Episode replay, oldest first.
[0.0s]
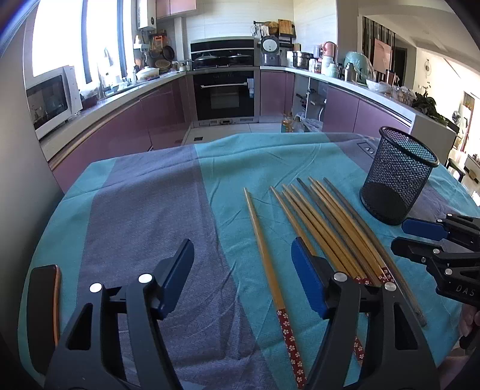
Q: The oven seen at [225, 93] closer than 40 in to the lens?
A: no
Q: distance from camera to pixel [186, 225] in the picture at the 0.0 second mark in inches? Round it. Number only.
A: 7
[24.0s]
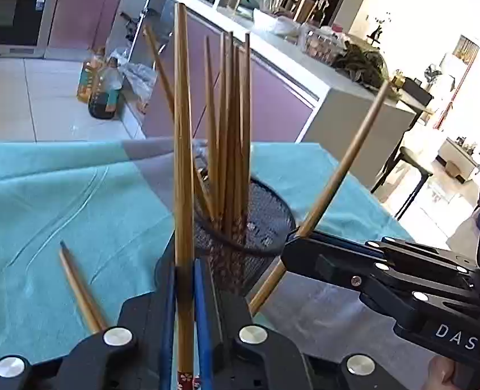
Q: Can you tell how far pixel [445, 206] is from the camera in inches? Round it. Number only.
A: 148
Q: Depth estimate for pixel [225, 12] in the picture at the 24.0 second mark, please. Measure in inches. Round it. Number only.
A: 44
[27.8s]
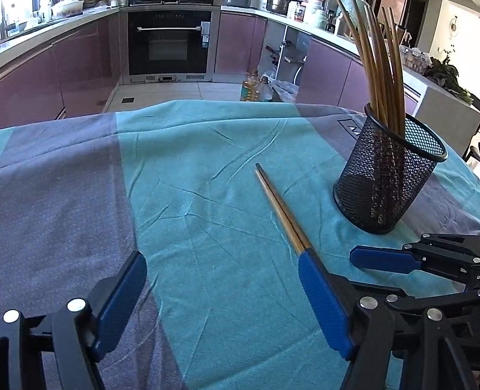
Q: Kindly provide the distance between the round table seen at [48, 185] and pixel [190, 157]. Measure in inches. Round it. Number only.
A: 5
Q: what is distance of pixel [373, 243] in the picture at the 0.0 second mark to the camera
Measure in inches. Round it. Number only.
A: 6
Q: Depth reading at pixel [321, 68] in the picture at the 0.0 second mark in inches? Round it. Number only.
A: 53
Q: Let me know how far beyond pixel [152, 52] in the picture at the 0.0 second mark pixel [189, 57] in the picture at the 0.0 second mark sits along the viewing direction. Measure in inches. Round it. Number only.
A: 12
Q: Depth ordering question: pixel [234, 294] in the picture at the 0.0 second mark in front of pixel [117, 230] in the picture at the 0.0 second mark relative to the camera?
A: yes
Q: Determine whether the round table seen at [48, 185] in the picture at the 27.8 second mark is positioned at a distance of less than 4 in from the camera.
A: no
